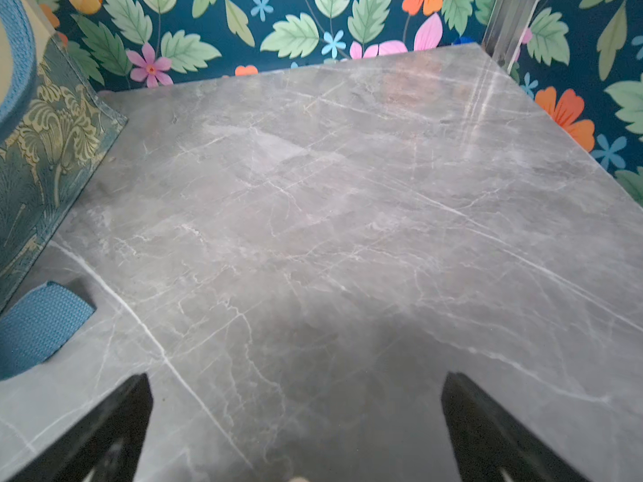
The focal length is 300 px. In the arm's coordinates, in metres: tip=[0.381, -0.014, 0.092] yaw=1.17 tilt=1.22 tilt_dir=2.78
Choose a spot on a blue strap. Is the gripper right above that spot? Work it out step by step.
Blue strap: pixel (42, 324)
Where the gripper would land: (304, 438)
Error right in the image ≈ -0.163 m
Error up in the image ≈ 0.055 m
Image right, in the arm's axes = (cos(yaw), sin(yaw)) = (cos(1.17), sin(1.17)) = (0.390, 0.921)
Image up, in the arm's axes = (-sin(yaw), cos(yaw)) = (-0.921, 0.390)
Move = error right * image right + error up * image up = -0.163 * (0.390, 0.921) + 0.055 * (-0.921, 0.390) = (-0.114, -0.129) m
Goal = tip + move = (0.381, -0.014) + (-0.114, -0.129) = (0.267, -0.143) m
Length of the move = sqrt((-0.114)^2 + (-0.129)^2) = 0.172 m
Lined up (within 0.02 m)? 0.172 >= 0.02, so no
